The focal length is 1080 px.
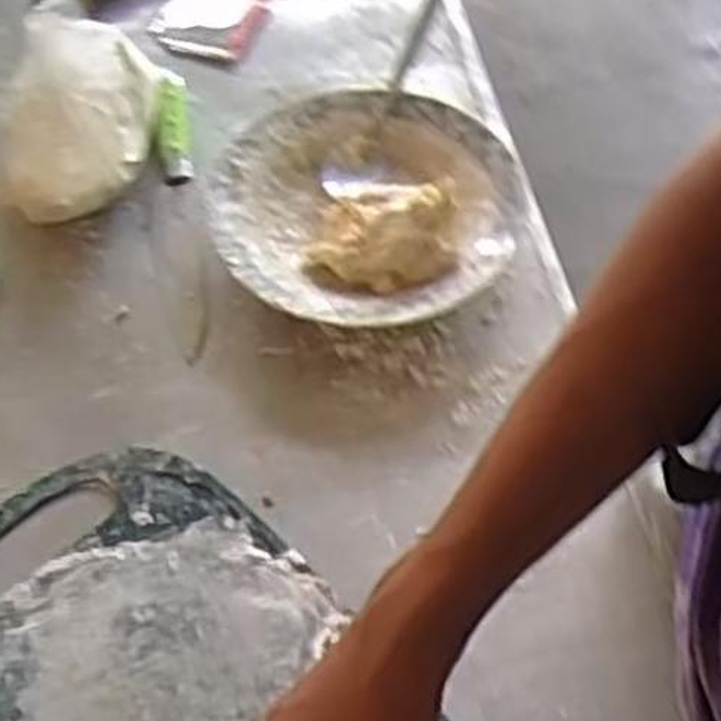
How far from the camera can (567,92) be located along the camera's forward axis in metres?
1.815

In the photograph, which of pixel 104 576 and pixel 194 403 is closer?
pixel 104 576

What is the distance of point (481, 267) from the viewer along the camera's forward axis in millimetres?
653

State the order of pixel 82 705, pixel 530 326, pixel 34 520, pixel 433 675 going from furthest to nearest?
pixel 530 326 → pixel 34 520 → pixel 82 705 → pixel 433 675

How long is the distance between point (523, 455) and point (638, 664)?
7.72 inches

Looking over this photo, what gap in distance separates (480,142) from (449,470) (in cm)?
23.0

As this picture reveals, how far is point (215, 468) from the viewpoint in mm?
608

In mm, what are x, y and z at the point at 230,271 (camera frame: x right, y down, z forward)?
(-79, -54, 653)

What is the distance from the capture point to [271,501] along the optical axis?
0.600 m

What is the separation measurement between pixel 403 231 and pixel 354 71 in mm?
199

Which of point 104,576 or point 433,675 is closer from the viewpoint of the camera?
point 433,675

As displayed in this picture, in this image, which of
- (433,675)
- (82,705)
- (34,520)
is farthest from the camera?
(34,520)

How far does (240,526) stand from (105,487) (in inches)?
3.16

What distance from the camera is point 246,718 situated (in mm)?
536

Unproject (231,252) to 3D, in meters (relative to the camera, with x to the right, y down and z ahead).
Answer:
(-0.079, -0.066, 0.659)

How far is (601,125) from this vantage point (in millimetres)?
1821

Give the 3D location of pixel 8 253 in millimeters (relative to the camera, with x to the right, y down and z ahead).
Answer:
(-227, -69, 697)

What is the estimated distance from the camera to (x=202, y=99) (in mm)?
777

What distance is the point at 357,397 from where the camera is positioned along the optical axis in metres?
0.640

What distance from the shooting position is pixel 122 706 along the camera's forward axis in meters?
0.540

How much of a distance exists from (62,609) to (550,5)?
63.26 inches

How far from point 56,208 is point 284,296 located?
15.8cm
